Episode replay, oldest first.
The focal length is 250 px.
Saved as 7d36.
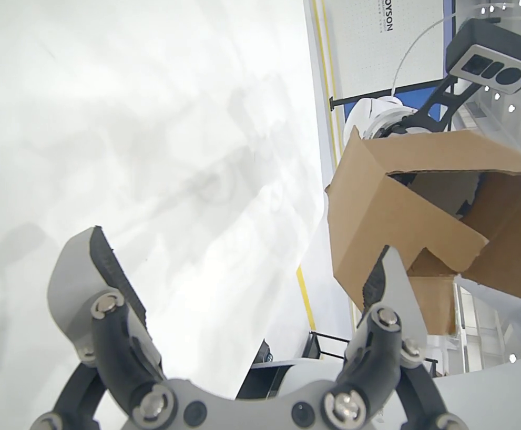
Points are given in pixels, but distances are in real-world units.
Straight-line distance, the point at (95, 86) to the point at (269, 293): 15.5 in.
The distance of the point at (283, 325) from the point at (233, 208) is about 71.3 in.
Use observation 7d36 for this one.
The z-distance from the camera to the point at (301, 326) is 87.9 in.
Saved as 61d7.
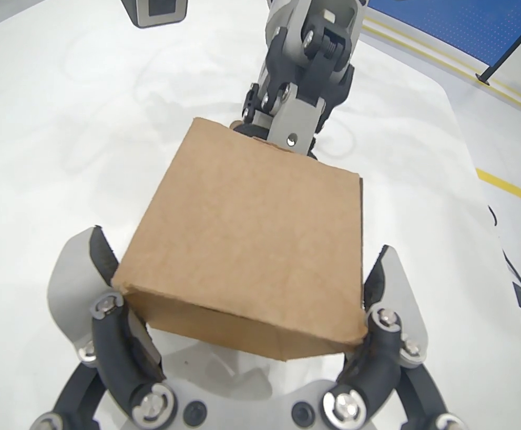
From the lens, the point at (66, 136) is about 7.3 in away.
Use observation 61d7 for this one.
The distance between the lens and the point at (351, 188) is 4.7 in.
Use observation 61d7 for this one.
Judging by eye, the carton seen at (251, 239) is 3.5 in from the camera.
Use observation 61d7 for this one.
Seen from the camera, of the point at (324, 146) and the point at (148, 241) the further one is the point at (324, 146).
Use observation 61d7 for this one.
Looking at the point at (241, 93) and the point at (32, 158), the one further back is the point at (241, 93).
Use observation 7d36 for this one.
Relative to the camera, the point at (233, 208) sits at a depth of 13.7 in.
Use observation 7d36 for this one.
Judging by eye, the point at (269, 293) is 18.2 in from the camera.
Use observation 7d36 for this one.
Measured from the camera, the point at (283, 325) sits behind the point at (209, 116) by 63.8 in.
